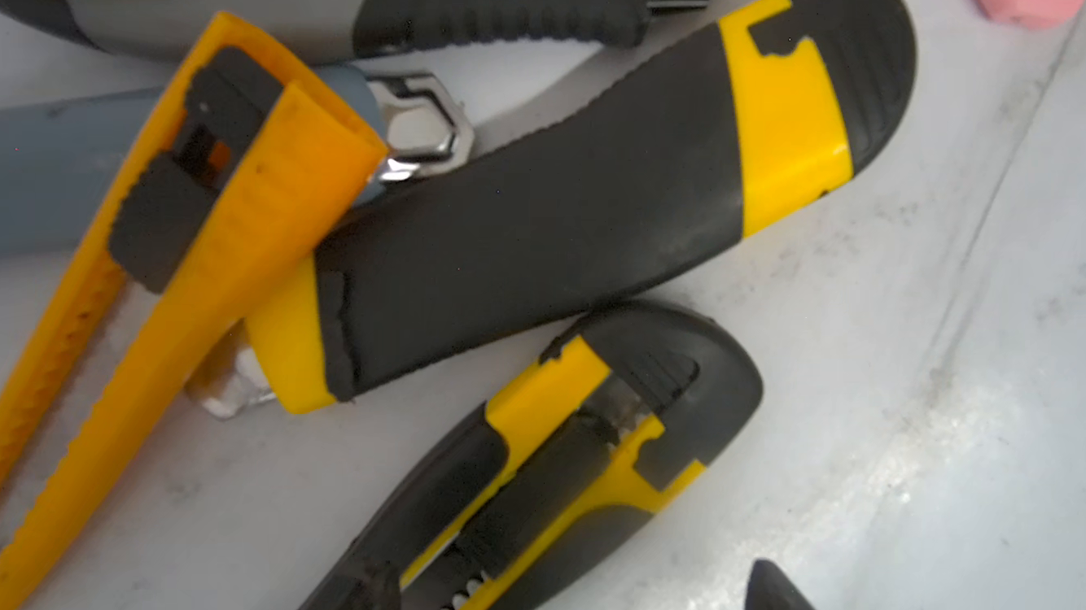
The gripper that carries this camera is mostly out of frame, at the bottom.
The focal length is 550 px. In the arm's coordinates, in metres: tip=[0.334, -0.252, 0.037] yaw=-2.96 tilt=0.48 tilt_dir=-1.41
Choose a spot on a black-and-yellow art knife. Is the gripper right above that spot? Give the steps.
Black-and-yellow art knife: at (563, 476)
Where the gripper would land: (575, 557)
Error right in the image ≈ -0.002 m
Error up in the image ≈ 0.016 m
Image right, in the arm's axes = (cos(yaw), sin(yaw)) = (cos(-2.96), sin(-2.96)) = (-0.984, -0.181)
Image up, in the arm's axes = (-sin(yaw), cos(yaw)) = (0.181, -0.984)
Move = error right * image right + error up * image up = -0.002 * (-0.984, -0.181) + 0.016 * (0.181, -0.984) = (0.005, -0.015) m
Target = tip + move = (0.334, -0.252) + (0.005, -0.015) = (0.339, -0.267) m
Length of the move = sqrt(0.005^2 + (-0.015)^2) = 0.016 m
Lined up (within 0.02 m)? 0.016 < 0.02, so yes
